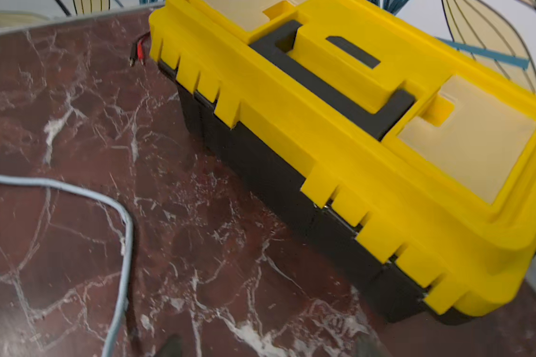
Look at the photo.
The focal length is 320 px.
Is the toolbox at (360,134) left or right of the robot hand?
Going by the photo, right.

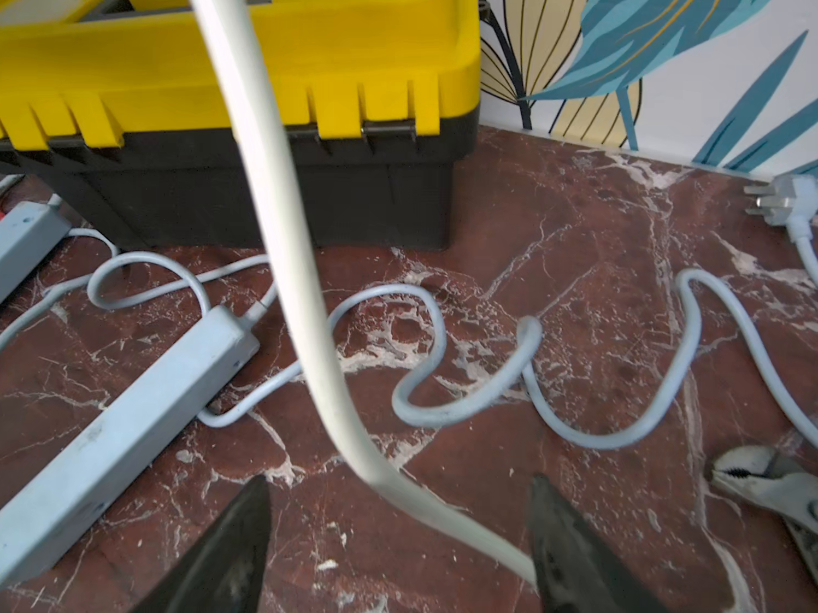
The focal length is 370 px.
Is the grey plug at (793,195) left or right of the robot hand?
Going by the photo, right.

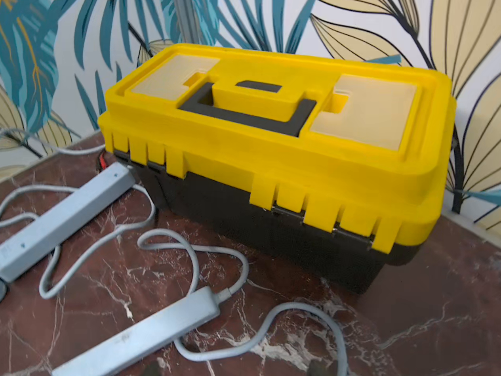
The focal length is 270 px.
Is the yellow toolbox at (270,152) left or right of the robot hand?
Going by the photo, right.

